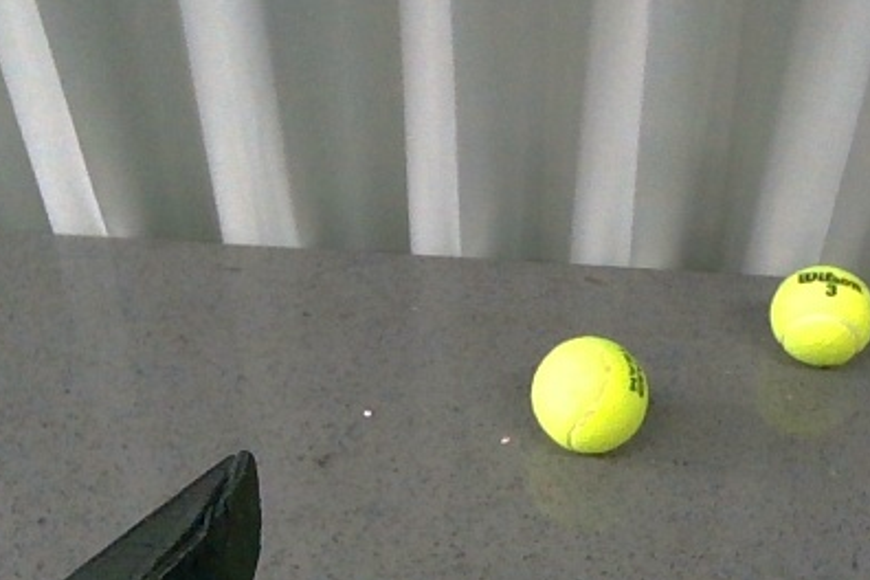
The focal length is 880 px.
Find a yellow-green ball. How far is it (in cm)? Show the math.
Location: (822, 306)
Endpoints: (822, 266), (822, 365)
Size in pixels = 365 - 266 = 99 px
Real size ≈ 6.6 cm
Distance = focal length * real size / size in pixels = 880 * 6.6 / 99 = 58.7 cm
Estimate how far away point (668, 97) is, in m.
0.64
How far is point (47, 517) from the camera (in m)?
0.44
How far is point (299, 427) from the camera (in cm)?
51.7
